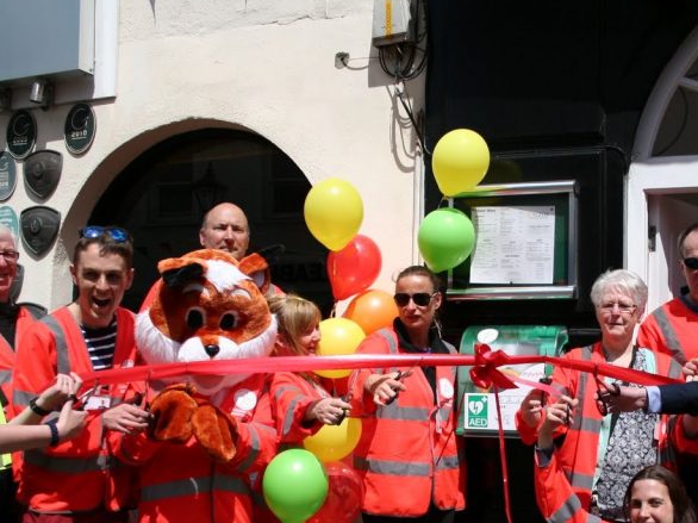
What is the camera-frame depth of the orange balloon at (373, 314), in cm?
466.8
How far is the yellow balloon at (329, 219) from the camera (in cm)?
462.9
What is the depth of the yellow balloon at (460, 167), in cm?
448.8
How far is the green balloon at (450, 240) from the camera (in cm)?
445.3
